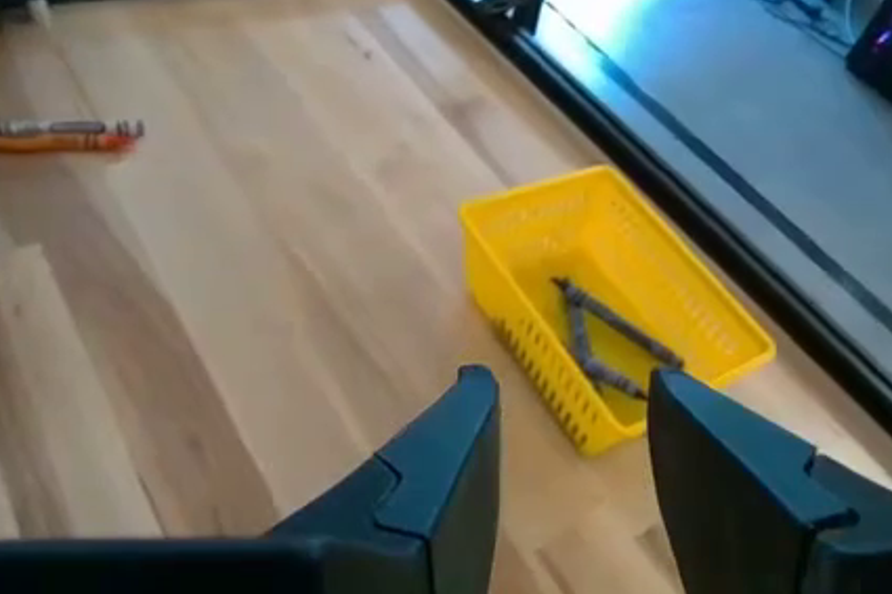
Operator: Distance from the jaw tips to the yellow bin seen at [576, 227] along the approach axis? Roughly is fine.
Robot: 32 cm
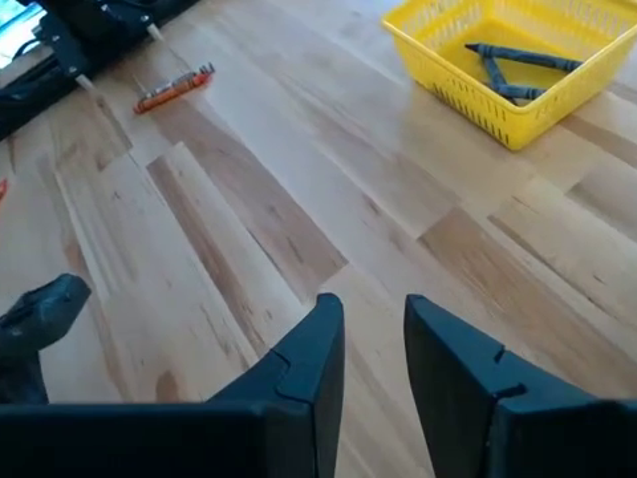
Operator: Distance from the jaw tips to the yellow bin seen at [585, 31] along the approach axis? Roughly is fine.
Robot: 24 cm
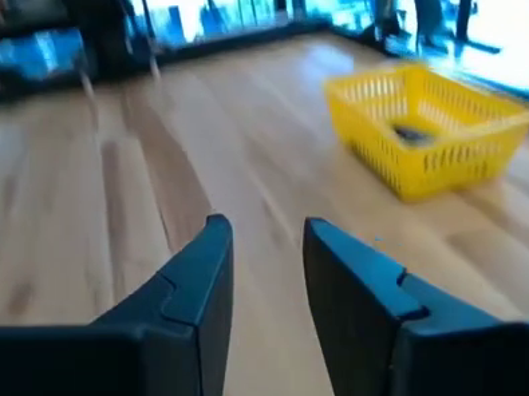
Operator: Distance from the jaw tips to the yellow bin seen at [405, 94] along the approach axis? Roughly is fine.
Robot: 35 cm
